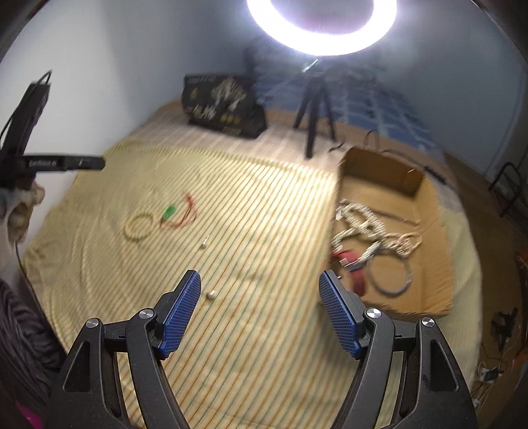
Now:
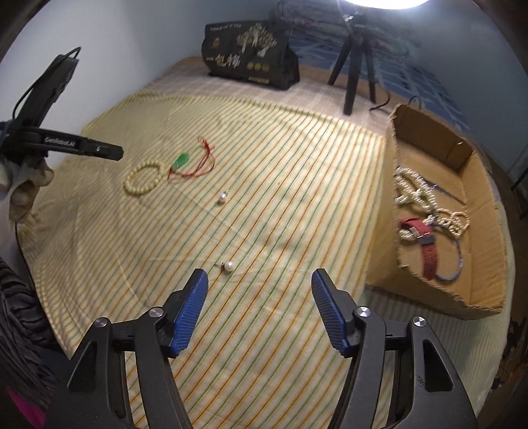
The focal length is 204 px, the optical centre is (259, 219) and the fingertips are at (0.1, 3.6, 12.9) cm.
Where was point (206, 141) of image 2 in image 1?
[189, 194]
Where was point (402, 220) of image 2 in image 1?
[335, 254]
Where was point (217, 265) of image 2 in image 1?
[203, 294]
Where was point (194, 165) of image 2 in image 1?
[180, 215]
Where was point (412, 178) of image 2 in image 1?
[360, 212]
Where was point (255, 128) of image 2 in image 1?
[228, 180]
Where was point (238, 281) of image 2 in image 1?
[219, 304]
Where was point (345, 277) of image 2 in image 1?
[300, 297]
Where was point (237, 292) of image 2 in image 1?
[219, 313]
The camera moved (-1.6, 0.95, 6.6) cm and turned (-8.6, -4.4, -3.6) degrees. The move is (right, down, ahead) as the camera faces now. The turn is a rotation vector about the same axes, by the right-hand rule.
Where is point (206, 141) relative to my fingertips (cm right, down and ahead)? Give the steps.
Match in image 1: (189, 194)
Lens distortion: too large to triangulate
Estimated depth ≈ 26.3 cm
Right of the camera ≈ -7.4 cm
Down from the camera ≈ -10.9 cm
Offset = (right, down, depth) - fingertips = (-7.4, -10.9, 26.3) - (0.1, 3.6, 12.9) = (-7.5, -14.5, 13.4) cm
If I closed now, would that point be between the fingertips? no
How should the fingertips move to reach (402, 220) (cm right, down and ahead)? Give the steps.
Match in image 1: (335, 254)
Lens distortion: too large to triangulate
Estimated depth ≈ 12.5 cm
Right of the camera ≈ 10.7 cm
Down from the camera ≈ 0.1 cm
Offset = (right, down, depth) - fingertips = (10.7, 0.1, 12.5) - (0.1, 3.6, 12.9) = (10.6, -3.5, -0.4) cm
If I closed now, would that point be between the fingertips? no
